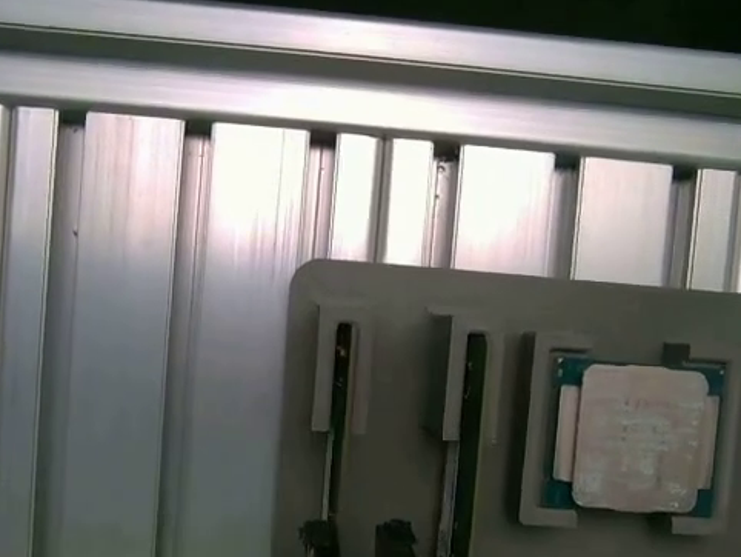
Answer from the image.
[request] Could you tell me whether the processor located at (638, 439) would fit into a gap 0.02 meters wide?
A: No
B: Yes
[reply] A
[request] Tell me the distance between the ram located at (328, 436) and the processor located at (638, 439).
A: 0.042 meters
B: 0.019 meters
C: 0.092 meters
[reply] C
